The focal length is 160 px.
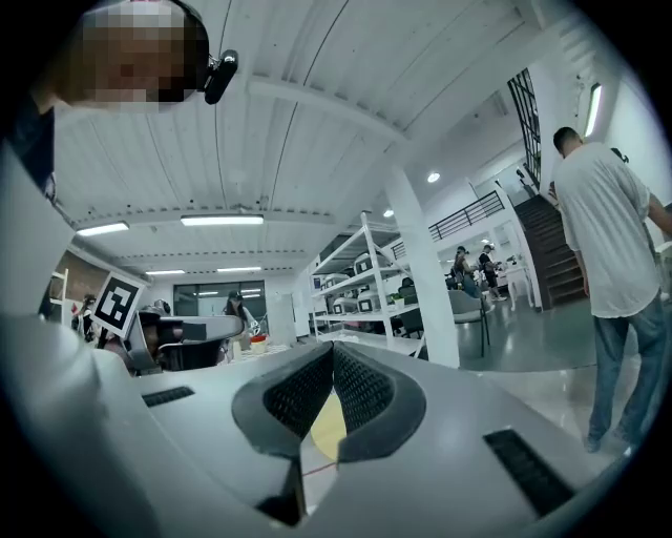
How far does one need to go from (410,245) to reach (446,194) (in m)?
6.279

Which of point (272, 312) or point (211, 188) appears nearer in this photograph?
point (211, 188)

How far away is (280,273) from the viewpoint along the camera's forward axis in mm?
5457

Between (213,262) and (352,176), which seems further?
(213,262)

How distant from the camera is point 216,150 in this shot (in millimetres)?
1246

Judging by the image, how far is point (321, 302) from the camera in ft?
20.279

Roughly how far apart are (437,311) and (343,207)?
2.173m

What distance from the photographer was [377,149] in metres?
1.692

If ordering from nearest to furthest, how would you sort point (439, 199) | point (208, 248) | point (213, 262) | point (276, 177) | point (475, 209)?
point (276, 177) < point (208, 248) < point (213, 262) < point (475, 209) < point (439, 199)

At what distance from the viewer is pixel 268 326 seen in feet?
16.186

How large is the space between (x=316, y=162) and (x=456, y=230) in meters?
6.448

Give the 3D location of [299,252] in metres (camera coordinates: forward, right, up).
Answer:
(4.616, -1.092, 0.381)

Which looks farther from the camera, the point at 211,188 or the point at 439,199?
the point at 439,199

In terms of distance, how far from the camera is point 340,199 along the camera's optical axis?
101.31 inches

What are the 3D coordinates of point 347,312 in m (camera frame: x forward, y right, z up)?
(2.162, 0.146, -0.659)

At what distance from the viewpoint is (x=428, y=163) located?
4197mm

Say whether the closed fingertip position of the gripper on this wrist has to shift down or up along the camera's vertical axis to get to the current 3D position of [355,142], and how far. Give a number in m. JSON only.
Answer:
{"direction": "up", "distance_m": 1.482}

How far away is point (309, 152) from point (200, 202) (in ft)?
5.867

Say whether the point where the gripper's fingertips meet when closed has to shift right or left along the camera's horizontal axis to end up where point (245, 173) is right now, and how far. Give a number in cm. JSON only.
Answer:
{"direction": "left", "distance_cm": 96.1}

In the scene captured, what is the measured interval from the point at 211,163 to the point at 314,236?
2683mm

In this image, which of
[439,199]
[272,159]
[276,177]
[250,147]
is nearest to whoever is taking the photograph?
[250,147]

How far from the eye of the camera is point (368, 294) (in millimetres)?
1774

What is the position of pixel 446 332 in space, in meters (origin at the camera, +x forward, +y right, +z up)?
(1.263, 1.046, -0.637)

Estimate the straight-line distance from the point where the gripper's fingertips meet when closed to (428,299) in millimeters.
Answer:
1574

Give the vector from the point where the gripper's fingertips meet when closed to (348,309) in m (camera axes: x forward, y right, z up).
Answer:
(2.073, 0.168, -0.565)

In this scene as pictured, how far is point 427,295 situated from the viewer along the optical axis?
4.541 feet

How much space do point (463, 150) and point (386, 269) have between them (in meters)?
5.531
